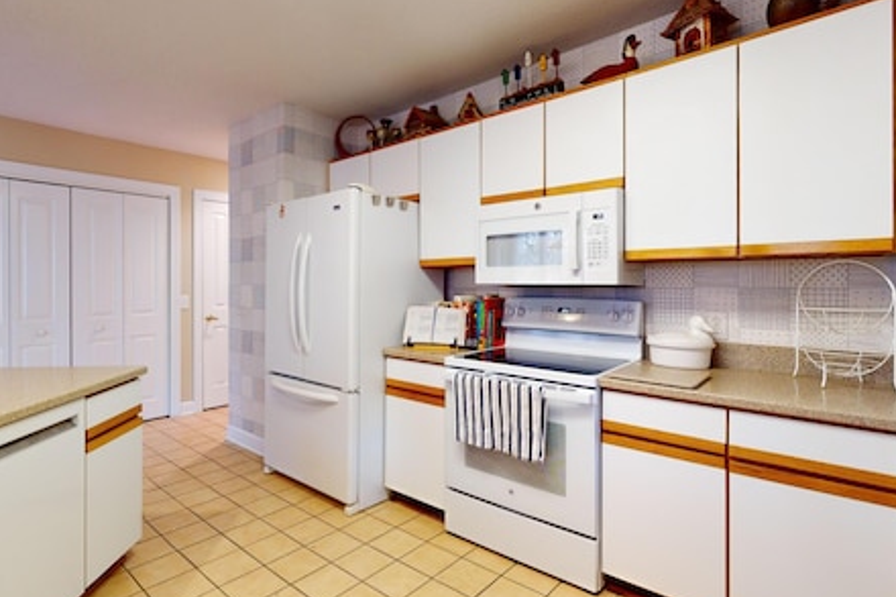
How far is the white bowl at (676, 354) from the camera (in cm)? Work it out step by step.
Opposite edges: (645, 342), (714, 348)
Actual size ≈ 28.9 cm
Size in pixels = √((714 − 645)² + (348 − 342)²) = 69 px
Focal length ≈ 490 px
Distance = focal length × actual size / size in pixels = 490 × 28.9 / 69 = 205.2 cm
